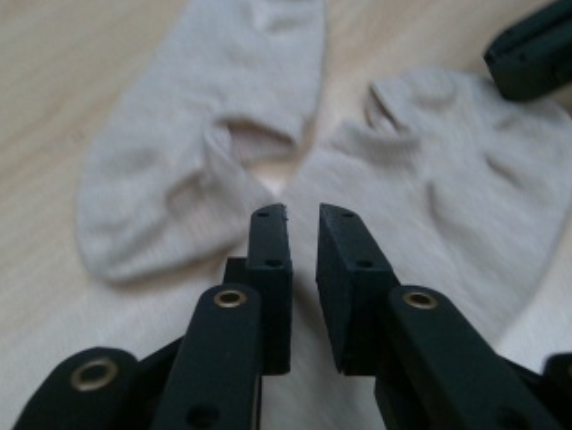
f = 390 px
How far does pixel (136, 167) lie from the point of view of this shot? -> 15.1 centimeters
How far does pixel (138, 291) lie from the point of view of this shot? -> 12.7 centimeters
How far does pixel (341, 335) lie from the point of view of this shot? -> 7.8 centimeters
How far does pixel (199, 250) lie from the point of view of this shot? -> 12.5 centimeters
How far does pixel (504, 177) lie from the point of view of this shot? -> 13.7 centimeters
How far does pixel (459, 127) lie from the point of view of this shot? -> 15.3 centimeters
